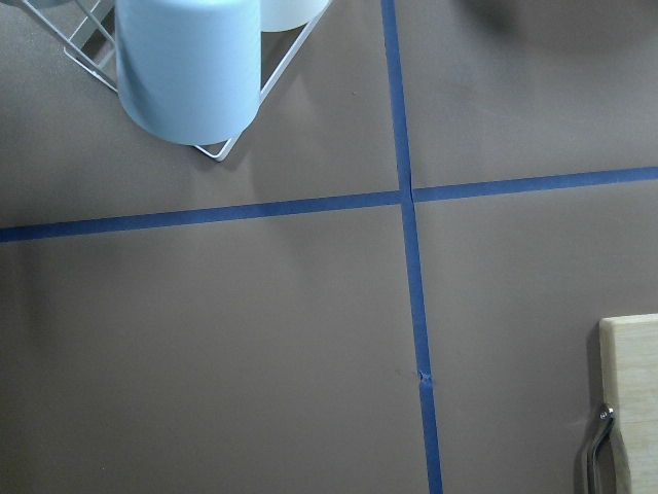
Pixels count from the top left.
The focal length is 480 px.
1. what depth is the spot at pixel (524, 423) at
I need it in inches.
Close to 14.0 inches.
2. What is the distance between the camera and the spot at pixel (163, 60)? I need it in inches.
It's roughly 8.5 inches from the lens.
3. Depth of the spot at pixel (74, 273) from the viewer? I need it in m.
Its depth is about 0.345 meters.
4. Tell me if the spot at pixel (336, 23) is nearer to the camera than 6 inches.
nope
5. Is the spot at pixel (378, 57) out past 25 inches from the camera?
nope
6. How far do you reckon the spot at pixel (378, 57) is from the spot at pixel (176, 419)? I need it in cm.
Around 30.4 centimeters, point to point.
